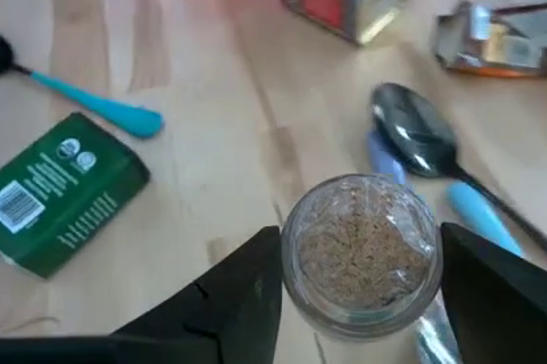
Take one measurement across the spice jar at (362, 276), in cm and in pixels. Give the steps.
Real size ≈ 3.6 cm
Endpoints: (362, 174), (362, 339)
Size in the image = 339 − 174 = 165 px
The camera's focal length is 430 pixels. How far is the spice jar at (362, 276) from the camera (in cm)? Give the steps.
Distance = focal length × real size / size in the image = 430 × 3.6 / 165 = 9.4 cm
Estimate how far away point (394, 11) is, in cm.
32.9
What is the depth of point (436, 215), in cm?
25.0
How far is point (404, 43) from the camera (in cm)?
32.3
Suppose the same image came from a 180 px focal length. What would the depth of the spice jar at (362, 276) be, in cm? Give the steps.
Distance = focal length × real size / size in the image = 180 × 3.6 / 165 = 3.9 cm
